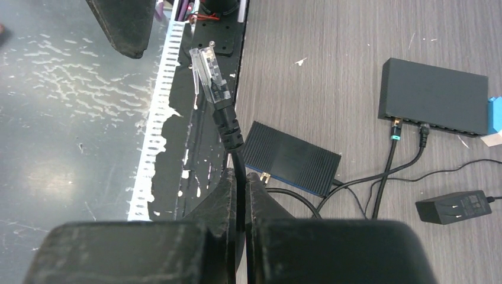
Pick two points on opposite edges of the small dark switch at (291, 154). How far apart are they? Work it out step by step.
Physical size: about 6.8 cm
Edges: (281, 181), (298, 138)
Size in pixels = sqrt((298 - 281)^2 + (181 - 138)^2) = 46 px
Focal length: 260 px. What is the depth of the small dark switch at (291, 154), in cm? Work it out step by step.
Distance = focal length * physical size / size in pixels = 260 * 6.8 / 46 = 38.4 cm
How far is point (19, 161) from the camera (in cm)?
38.4
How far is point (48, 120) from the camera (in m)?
0.40
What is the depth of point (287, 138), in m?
0.38
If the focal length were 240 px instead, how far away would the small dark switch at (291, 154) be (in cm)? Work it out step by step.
Distance = focal length * physical size / size in pixels = 240 * 6.8 / 46 = 35.5 cm
